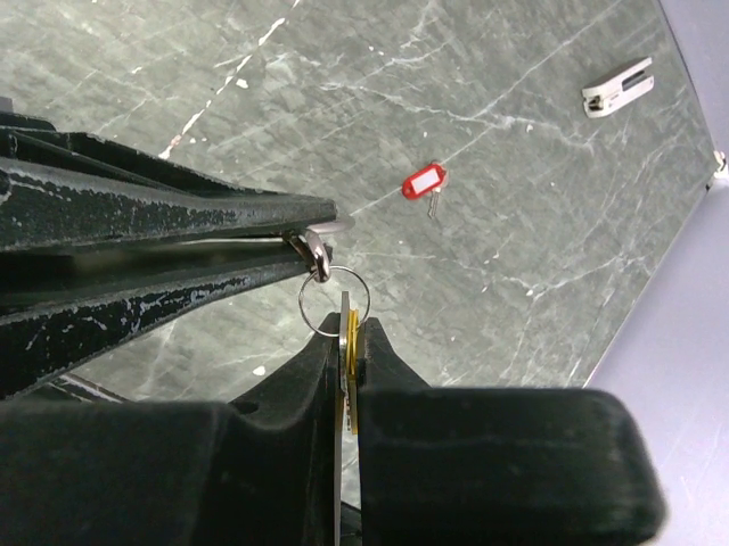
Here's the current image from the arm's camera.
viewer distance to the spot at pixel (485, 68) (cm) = 45.8
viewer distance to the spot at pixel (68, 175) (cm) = 8.4
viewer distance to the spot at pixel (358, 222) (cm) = 42.3
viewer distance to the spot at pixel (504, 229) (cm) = 51.1
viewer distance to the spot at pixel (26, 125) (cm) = 11.6
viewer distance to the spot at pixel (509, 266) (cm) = 52.6
